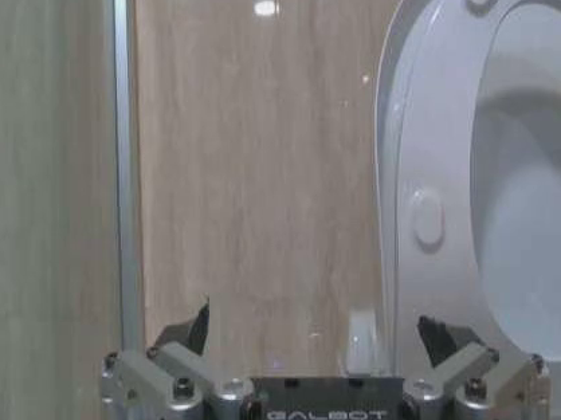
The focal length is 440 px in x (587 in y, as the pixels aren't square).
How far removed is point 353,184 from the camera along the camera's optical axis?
0.749 metres

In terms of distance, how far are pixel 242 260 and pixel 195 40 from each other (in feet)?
1.014

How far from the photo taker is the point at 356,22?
2.526 ft

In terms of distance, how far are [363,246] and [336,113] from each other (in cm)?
18.0

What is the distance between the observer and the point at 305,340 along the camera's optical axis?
73.2cm

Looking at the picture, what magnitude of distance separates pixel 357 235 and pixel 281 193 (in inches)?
5.57

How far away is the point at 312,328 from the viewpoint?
733 millimetres

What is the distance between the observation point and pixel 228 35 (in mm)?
783

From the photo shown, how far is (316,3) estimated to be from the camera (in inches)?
30.60

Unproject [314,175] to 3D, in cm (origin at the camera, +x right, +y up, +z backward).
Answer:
(5.7, 4.6, -75.4)

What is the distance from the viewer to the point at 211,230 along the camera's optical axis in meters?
0.760

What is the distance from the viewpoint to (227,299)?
74.8 cm

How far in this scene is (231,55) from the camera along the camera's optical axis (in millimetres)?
780

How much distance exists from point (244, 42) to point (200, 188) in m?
0.212

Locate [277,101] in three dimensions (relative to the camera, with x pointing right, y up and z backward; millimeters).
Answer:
(-8, 145, -769)

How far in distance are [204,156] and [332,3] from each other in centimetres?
30.8

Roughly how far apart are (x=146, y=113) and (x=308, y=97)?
0.943 feet

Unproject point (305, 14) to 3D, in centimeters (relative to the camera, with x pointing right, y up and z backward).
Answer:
(4.3, 26.6, -77.7)
